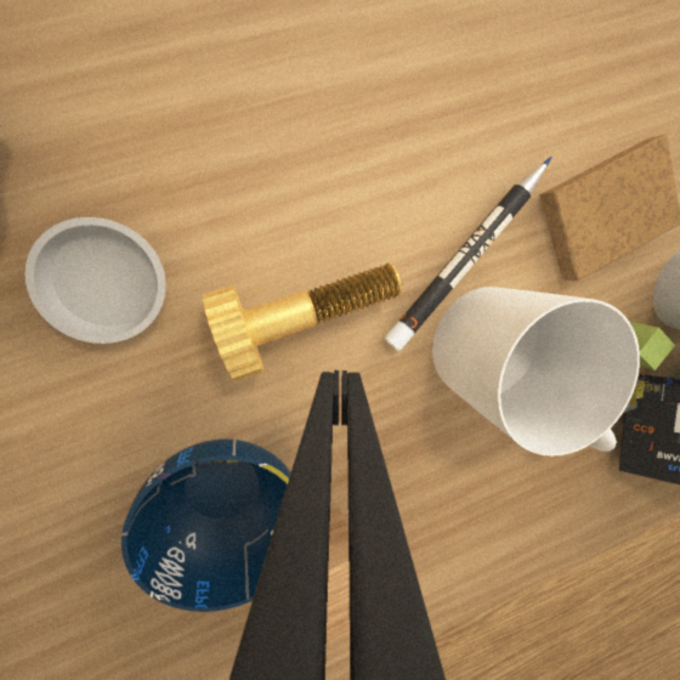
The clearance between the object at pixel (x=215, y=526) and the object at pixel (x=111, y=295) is 2.5 in.
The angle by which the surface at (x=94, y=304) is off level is 0°.
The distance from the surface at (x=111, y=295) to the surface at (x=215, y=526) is 6.0 in.
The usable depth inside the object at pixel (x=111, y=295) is 0.4 in.
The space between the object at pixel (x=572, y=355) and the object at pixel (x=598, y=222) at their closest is 1.2 in.
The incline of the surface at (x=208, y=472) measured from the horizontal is 0°.
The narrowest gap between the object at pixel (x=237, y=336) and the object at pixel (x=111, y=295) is 0.8 in.
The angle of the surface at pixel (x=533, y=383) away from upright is 2°.
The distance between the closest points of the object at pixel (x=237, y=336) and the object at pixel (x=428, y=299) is 0.9 in.
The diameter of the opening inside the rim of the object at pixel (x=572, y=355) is 3.1 in.
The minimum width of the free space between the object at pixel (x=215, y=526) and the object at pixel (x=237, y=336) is 1.3 in.
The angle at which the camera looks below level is 71°.
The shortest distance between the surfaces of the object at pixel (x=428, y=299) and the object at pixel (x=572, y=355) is 0.4 in.
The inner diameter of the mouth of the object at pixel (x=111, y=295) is 2.1 in.
